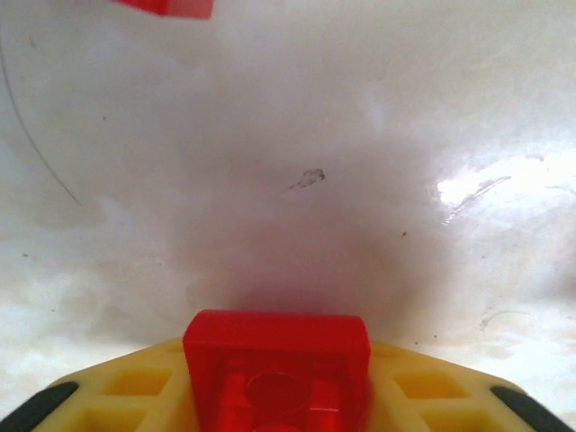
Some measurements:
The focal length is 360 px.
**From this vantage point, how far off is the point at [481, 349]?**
I'd estimate 8.7 cm.

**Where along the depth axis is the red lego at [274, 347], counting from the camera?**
Estimated at 6.4 cm.

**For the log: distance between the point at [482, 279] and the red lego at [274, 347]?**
4.9 cm

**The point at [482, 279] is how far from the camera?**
The point at [482, 279] sits about 7.8 cm away.

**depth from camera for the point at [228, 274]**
8.3 cm, roughly.

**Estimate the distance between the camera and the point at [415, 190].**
It's about 6.9 cm away.

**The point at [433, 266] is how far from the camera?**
7.7 cm or so.

